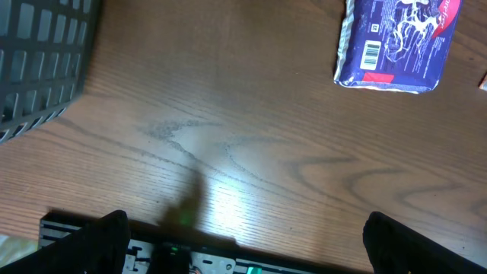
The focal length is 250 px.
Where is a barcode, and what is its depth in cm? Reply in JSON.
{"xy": [373, 45], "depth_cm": 29.1}
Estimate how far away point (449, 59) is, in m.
0.36
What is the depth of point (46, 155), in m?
0.35
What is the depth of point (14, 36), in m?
0.18
